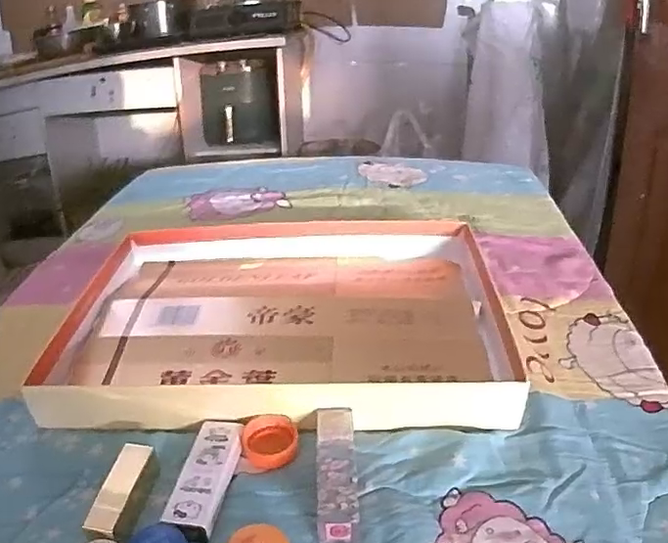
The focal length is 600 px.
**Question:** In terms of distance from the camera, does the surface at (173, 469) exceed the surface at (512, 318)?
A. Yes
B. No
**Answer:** B

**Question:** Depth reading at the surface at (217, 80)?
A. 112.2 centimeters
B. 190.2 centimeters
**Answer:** B

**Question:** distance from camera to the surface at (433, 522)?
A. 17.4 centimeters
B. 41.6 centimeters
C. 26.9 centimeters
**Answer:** C

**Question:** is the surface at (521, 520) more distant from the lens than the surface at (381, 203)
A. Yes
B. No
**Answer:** B

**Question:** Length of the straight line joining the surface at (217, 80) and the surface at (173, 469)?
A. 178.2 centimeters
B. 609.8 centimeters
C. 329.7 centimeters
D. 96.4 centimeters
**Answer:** A

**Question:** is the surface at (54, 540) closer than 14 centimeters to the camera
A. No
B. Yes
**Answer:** A

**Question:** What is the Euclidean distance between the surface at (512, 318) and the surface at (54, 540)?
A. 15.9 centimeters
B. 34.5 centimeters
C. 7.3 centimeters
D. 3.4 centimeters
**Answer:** B

